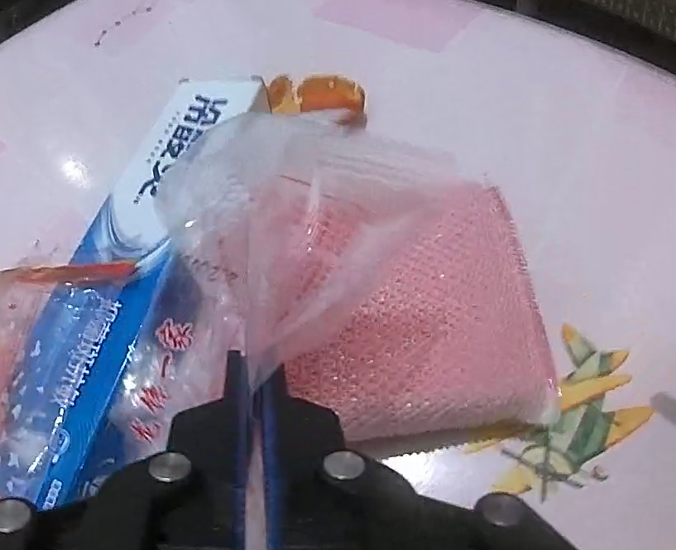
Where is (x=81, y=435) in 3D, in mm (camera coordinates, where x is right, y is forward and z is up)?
(-76, 135, -50)

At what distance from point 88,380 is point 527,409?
138 mm

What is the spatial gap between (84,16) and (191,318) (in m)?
0.371

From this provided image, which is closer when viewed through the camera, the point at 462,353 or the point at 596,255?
the point at 462,353

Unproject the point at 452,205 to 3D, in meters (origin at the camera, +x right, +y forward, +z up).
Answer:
(0.040, 0.173, 0.024)

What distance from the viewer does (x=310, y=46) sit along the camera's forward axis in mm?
289

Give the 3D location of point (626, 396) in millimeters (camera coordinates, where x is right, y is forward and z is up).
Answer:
(104, 157, -43)

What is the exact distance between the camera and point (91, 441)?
0.135 m

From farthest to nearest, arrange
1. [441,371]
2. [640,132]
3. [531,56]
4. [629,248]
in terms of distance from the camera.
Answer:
[531,56] → [640,132] → [629,248] → [441,371]

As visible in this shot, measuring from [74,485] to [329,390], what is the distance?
8.2 cm

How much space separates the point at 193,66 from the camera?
0.965 ft

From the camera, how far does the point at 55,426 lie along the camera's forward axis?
0.449 ft

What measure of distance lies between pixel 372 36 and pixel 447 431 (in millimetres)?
235

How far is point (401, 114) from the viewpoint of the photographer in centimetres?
24.4

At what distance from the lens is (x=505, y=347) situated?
150 millimetres

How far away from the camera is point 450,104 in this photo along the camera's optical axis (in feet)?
0.804

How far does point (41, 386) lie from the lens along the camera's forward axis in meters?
0.145

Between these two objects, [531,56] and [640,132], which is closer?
[640,132]

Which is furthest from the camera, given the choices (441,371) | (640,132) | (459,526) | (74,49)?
(74,49)

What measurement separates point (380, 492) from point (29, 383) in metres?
0.130

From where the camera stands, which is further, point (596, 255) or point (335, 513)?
point (596, 255)

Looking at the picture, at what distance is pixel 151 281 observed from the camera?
165mm

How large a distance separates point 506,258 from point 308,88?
13.5 cm
